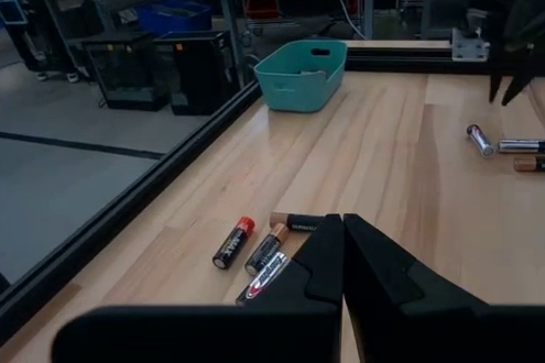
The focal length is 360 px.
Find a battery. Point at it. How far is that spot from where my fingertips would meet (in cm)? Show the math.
Where the fingertips would meet: at (339, 230), depth: about 11.0 cm
Battery: at (233, 243), depth: about 28.7 cm
Forward = object depth - fingertip depth = 28.7 - 11.0 = 17.7 cm
Right of the fingertips: about -6.8 cm
Down from the fingertips: about 4.2 cm
Total distance = sqrt(forward^2 + right^2 + down^2) = sqrt(17.7^2 + (-6.8)^2 + 4.2^2) = 19.4 cm
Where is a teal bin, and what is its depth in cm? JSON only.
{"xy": [307, 83], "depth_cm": 46.7}
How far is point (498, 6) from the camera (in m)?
0.32
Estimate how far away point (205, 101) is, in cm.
249.0
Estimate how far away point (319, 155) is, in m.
0.41
